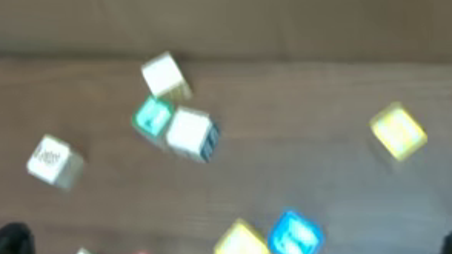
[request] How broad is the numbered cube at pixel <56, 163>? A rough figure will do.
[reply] approx. 4 cm
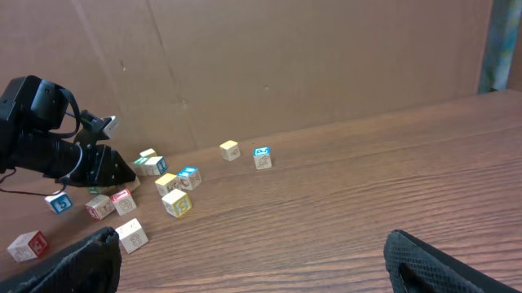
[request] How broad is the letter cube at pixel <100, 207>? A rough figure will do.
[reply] approx. 4 cm
